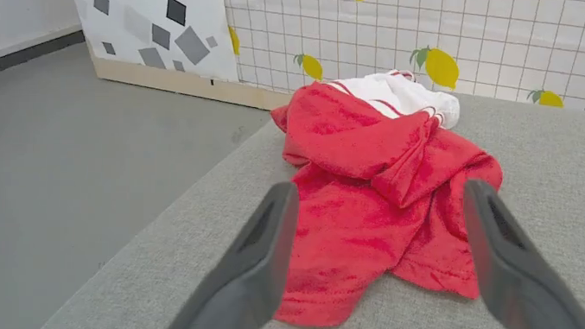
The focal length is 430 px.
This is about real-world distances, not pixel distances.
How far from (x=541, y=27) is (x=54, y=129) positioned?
1324 mm

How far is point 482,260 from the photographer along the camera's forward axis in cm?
8.6

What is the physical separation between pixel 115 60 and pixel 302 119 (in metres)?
1.34

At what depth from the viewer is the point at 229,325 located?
7.4 centimetres

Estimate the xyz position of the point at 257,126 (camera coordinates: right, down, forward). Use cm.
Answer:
(-9.5, -10.9, 122.0)

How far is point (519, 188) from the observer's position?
0.30 m

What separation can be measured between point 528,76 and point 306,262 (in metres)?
0.85

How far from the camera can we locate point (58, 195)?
1.06 metres

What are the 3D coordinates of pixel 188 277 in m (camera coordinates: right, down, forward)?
(-0.065, 0.073, 0.285)

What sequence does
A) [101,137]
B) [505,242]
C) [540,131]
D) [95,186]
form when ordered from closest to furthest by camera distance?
[505,242]
[540,131]
[95,186]
[101,137]

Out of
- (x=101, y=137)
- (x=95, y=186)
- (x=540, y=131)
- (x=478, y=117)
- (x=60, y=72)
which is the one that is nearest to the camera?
(x=540, y=131)

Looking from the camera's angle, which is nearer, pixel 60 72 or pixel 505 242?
pixel 505 242

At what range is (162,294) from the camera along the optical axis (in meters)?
0.28

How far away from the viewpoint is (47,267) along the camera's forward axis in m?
0.87

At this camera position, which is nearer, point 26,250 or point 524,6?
point 524,6

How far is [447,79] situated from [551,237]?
777 mm

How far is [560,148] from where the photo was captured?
34.4 cm

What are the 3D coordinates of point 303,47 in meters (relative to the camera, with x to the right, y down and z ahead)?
(0.032, -0.308, 1.105)

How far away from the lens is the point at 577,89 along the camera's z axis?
32.81 inches

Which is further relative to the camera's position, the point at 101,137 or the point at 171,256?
the point at 101,137

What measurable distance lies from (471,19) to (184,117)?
2.815 feet

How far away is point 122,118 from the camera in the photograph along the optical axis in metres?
1.36

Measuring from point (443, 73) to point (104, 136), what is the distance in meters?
0.94
